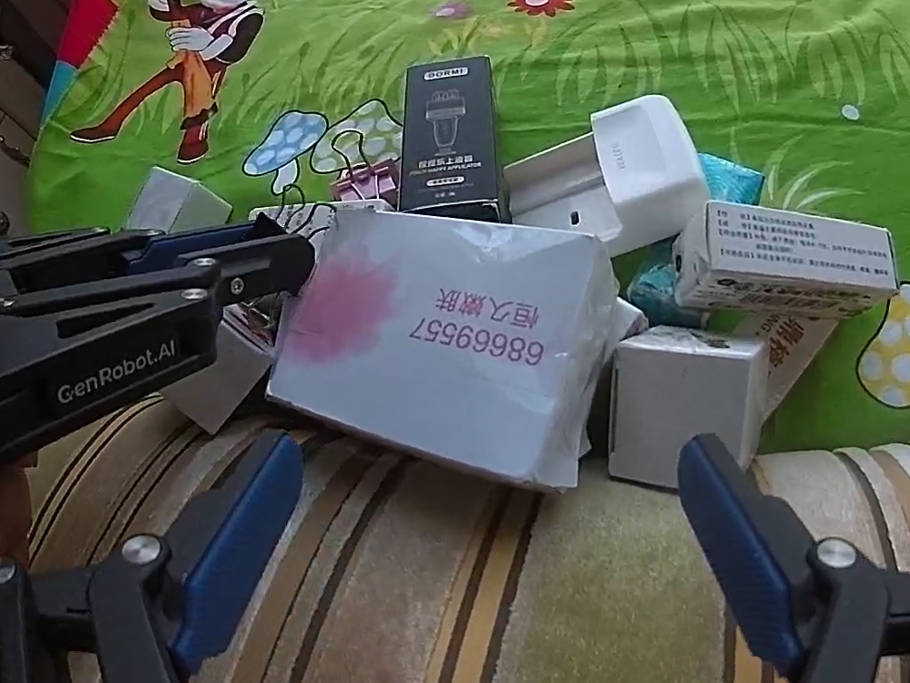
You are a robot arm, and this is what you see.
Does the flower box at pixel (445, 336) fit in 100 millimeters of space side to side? Yes.
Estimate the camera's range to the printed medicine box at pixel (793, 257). Around 6.0 inches.
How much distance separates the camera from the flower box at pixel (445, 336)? Around 5.6 inches.
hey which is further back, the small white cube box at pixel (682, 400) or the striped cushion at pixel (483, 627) The small white cube box.
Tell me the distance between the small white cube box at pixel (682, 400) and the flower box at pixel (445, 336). Around 2.6 inches.
